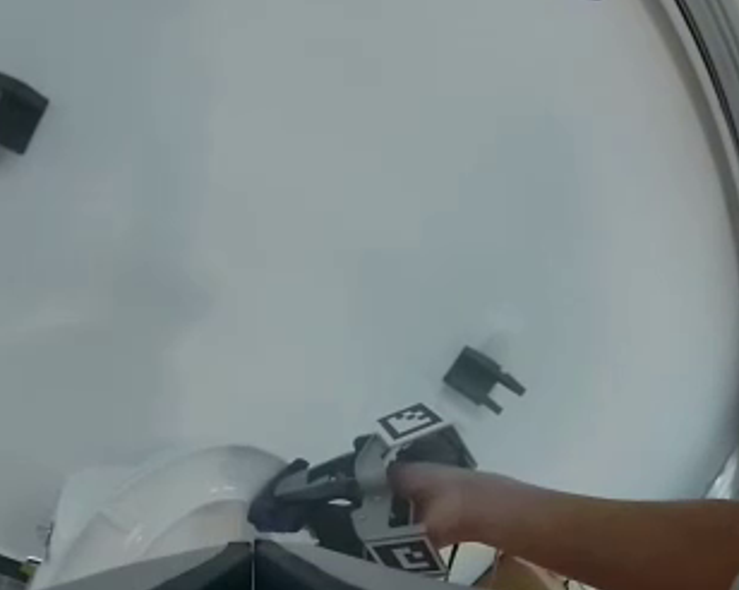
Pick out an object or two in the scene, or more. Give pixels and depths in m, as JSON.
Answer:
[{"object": "toilet", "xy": [159, 497], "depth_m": 0.307}]

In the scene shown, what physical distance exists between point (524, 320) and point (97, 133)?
3.326ft

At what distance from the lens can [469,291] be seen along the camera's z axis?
866 mm

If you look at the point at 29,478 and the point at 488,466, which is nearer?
the point at 29,478

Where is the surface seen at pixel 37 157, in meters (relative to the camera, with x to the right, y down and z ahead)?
(-0.504, -0.258, 0.422)

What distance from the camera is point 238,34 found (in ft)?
1.794

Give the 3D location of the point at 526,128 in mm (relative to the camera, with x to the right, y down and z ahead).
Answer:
(375, -386, 862)

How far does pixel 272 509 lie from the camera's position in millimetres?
327

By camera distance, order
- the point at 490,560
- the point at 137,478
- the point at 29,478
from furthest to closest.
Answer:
the point at 490,560 → the point at 29,478 → the point at 137,478

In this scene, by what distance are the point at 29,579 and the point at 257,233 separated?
1.050 metres

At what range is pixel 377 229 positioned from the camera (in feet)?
2.401

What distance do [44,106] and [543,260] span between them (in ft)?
3.605

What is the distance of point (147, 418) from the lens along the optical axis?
57.6 centimetres

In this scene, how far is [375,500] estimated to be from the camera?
292 mm

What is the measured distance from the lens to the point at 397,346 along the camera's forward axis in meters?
0.806

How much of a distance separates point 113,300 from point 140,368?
0.447ft

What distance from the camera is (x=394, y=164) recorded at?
723mm

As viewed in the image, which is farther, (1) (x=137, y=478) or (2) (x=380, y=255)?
(2) (x=380, y=255)
